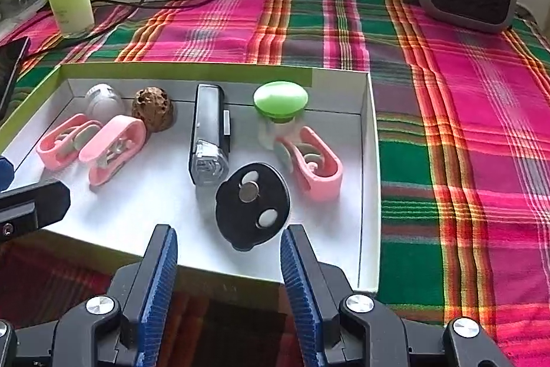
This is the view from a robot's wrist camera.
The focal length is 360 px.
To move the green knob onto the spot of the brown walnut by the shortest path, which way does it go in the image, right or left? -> left
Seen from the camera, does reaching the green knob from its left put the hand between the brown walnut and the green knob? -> yes
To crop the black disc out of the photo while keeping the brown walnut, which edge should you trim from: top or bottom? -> bottom
